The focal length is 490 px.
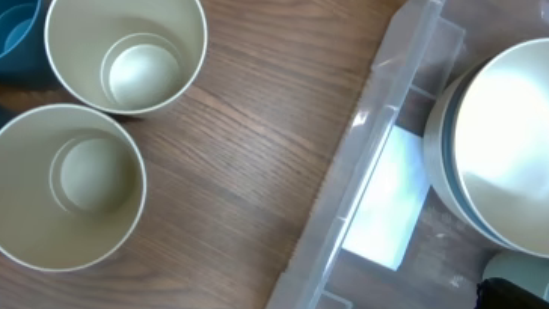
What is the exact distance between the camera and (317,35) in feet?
1.509

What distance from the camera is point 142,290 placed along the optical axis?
1.402 feet

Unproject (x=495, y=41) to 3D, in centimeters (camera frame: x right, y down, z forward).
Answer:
(20.7, -10.7, 47.0)

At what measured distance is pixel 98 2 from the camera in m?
0.309

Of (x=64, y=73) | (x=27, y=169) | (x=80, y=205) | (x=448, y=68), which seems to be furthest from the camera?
(x=448, y=68)

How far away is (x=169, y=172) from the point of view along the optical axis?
43.3 centimetres

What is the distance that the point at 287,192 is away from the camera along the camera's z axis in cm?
45.2

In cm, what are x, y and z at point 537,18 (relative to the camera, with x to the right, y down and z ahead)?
(21.7, -11.3, 41.3)

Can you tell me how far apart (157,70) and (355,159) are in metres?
0.191

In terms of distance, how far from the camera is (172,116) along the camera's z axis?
43.4 centimetres

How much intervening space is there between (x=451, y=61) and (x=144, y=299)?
36.0 cm

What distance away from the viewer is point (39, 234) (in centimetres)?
30.4

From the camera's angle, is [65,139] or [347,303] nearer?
[65,139]

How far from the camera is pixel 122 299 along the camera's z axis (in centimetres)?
42.4

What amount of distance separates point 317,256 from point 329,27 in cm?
23.1

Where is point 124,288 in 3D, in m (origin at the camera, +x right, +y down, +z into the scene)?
(-0.131, 0.116, 0.424)

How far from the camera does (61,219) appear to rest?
1.218 feet

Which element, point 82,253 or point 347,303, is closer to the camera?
point 82,253

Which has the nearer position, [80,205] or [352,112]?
[80,205]

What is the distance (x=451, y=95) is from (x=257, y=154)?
6.73 inches

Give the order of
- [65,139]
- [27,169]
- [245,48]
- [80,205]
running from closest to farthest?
[27,169], [65,139], [80,205], [245,48]

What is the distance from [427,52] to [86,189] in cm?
33.9

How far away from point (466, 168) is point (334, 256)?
0.204 metres
